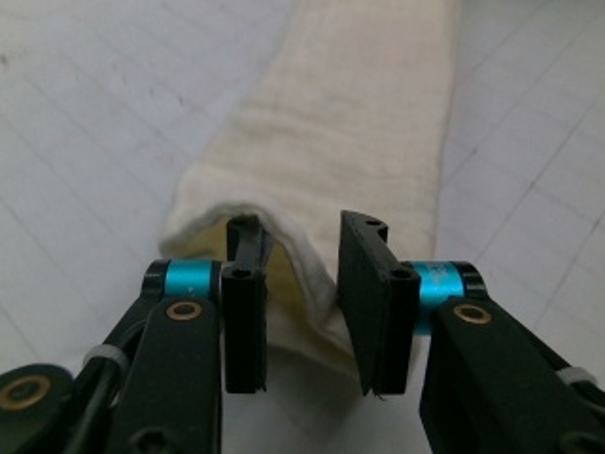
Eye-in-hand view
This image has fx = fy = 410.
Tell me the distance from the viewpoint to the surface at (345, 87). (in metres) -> 0.179
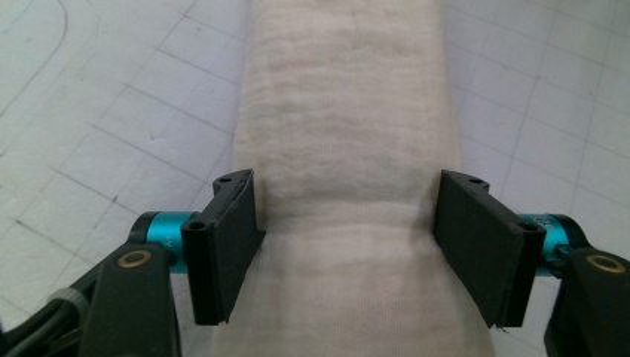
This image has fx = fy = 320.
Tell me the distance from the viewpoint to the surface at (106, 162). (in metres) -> 0.113
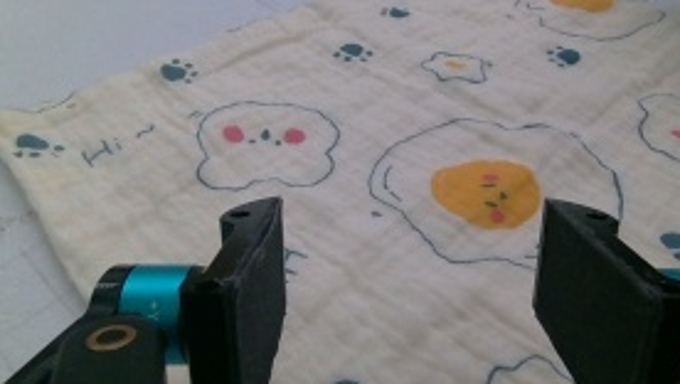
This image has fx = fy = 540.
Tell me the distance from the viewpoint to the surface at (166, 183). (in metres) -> 0.190
